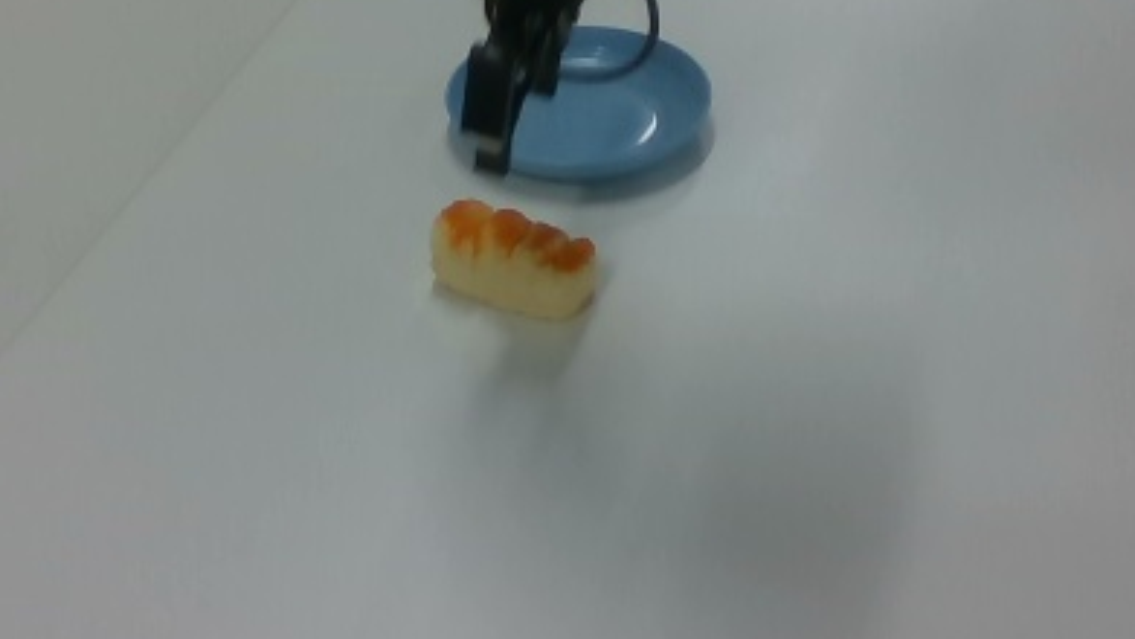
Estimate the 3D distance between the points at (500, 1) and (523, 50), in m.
0.034
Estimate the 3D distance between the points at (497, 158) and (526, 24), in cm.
8.7
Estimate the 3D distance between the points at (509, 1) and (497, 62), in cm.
3.7
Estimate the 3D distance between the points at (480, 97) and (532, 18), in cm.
5.6
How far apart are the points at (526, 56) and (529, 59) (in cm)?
0.5
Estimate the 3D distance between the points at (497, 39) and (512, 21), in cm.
1.3
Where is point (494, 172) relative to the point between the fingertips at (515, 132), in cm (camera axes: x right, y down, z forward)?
-1.6, 2.8, -4.7
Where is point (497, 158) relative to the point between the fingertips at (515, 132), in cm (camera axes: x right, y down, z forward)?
-1.5, 1.9, -5.5
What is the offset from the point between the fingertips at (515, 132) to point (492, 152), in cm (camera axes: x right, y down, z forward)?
-1.8, 1.6, -5.6
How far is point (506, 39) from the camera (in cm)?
103.0
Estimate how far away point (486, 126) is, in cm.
104.0
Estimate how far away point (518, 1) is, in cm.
101.8
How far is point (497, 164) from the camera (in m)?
1.076
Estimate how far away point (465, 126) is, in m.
1.042
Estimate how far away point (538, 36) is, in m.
1.050
